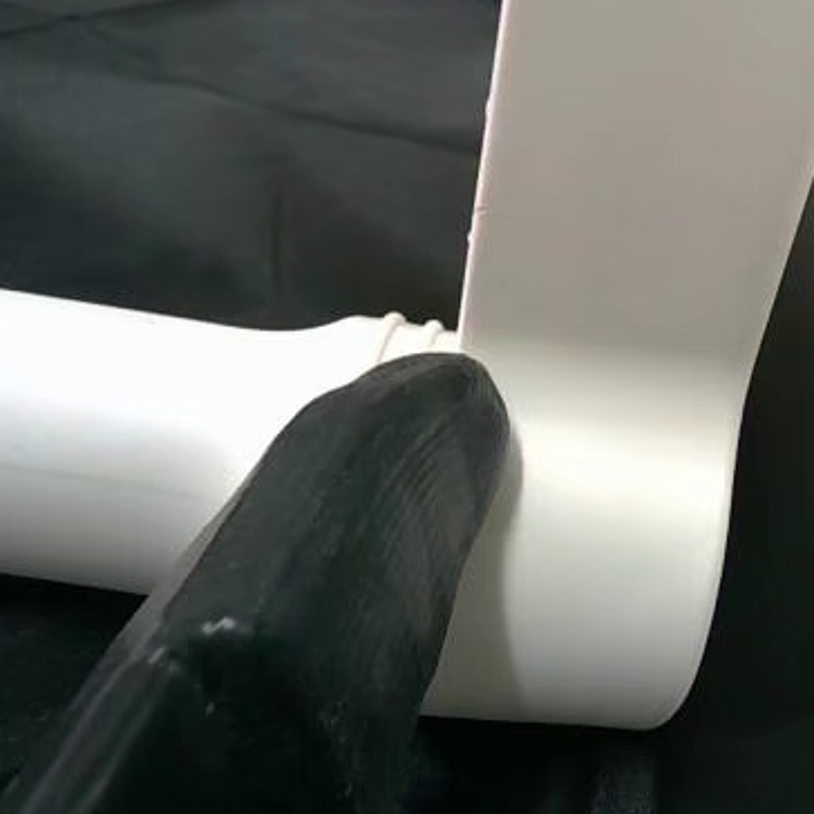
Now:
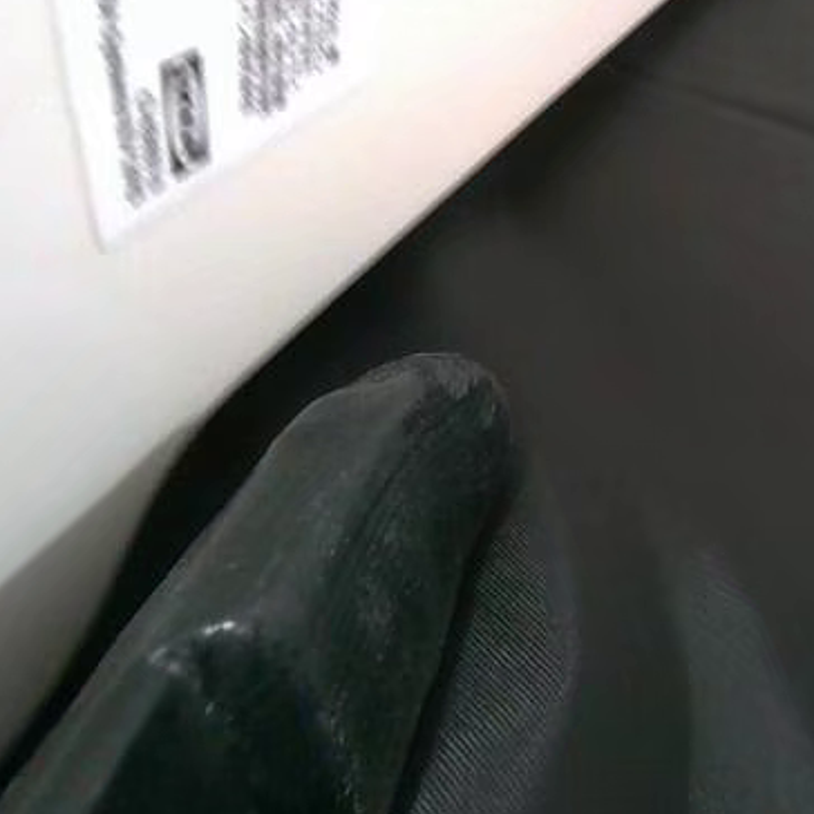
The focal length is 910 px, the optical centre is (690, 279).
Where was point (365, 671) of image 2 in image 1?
on the gripper
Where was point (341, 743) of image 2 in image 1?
on the gripper
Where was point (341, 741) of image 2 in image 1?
on the gripper
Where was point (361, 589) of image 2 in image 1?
on the gripper
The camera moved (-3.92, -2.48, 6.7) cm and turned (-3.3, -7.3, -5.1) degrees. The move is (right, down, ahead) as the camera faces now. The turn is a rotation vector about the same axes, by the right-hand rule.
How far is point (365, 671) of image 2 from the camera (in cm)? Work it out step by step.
In image 1: it moves with the camera, so can't triangulate
Estimated depth ≈ 6.5 cm
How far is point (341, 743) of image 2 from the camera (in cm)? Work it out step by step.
In image 1: it moves with the camera, so can't triangulate
Estimated depth ≈ 6.2 cm
